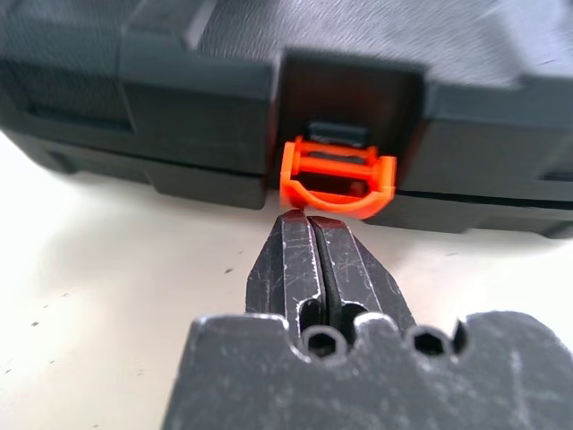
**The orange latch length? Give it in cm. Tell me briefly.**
Taking its longest dimension, the orange latch measures about 3 centimetres.

